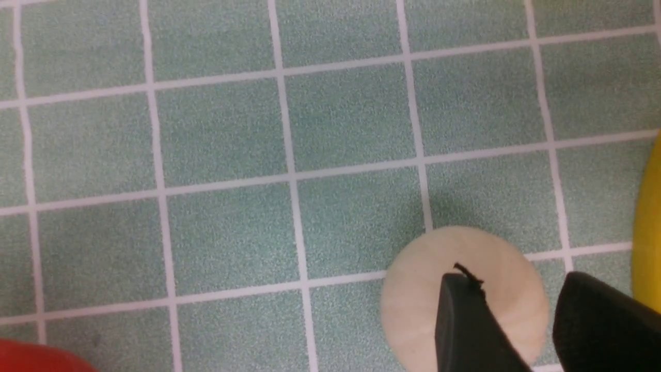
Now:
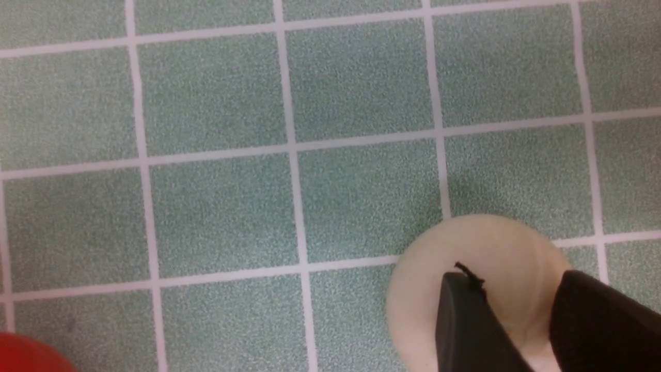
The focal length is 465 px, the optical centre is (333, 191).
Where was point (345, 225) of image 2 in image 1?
[340, 244]
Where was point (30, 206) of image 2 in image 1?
[61, 234]
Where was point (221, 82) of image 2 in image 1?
[229, 121]
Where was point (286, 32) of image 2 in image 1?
[285, 77]
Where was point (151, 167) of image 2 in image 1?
[168, 197]
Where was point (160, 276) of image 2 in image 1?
[176, 294]
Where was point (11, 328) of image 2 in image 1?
[44, 344]
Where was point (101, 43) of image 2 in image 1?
[124, 90]
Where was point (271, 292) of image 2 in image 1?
[275, 306]
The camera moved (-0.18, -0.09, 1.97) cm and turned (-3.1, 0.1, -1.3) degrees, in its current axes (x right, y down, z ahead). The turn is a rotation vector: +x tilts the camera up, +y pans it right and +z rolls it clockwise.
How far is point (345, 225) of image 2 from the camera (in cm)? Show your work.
Same point in image 1: (340, 244)
Lens distortion: small
Corrected for the turn = (340, 244) rotated by (3.1, -0.1, 1.3) degrees = (338, 219)
Parallax in x = 338 - 345 = -7 px, too small to triangulate
Depth ≈ 14.9 cm
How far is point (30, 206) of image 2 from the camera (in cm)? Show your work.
Same point in image 1: (61, 234)
Lens distortion: small
Corrected for the turn = (61, 234) rotated by (3.1, -0.1, 1.3) degrees = (60, 203)
Parallax in x = 60 - 30 = 30 px
Pixels from centre = 60 - 333 = -273 px
Depth = (focal length * move right - pixels from centre * move ahead) / parallax = (465 * (-0.18) - (-273) * 1.97) / 30 = (-83.7 - (-537.81)) / 30 = 454.11 / 30 = 15.1 cm
